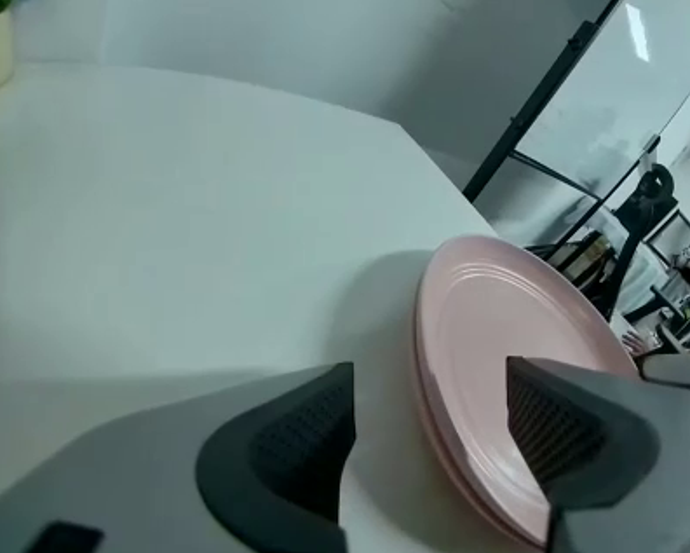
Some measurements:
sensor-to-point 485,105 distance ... 0.655 m
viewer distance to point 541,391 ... 0.060 m
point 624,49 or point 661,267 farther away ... Point 661,267
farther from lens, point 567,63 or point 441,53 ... Point 441,53
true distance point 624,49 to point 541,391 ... 0.805 m
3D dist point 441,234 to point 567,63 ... 0.461 m
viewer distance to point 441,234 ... 0.272 m
